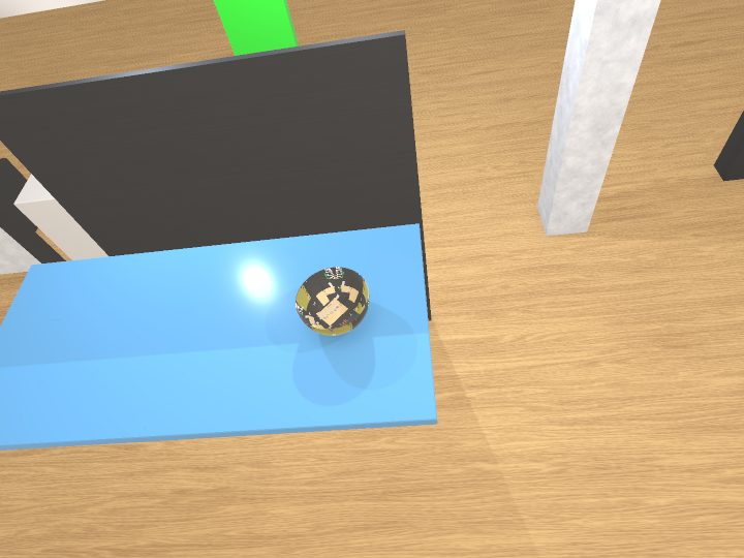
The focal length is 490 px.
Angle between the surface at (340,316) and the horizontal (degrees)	0
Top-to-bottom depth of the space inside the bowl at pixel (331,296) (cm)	7.7
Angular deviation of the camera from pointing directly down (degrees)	37
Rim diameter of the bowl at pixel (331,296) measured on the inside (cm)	16.4
